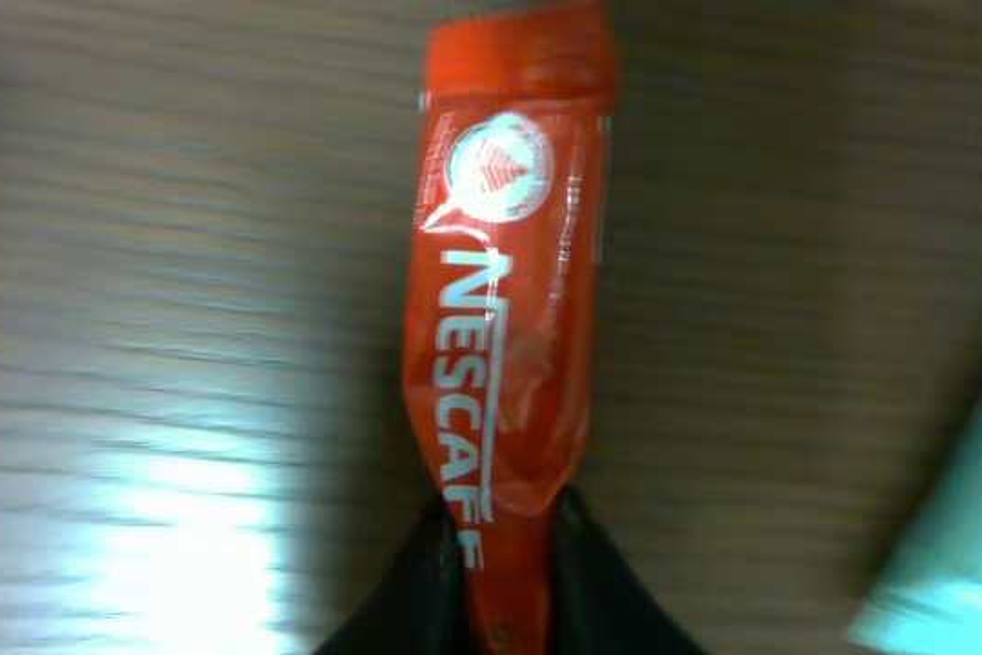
what's the side-to-side gap from the fingers to the pale green packet
Measure in centimetres. Count right as positive.

8.1

What is the vertical displacement of the pale green packet from the gripper axis in the tool frame? Measure in centimetres. Count down as positive.

1.0

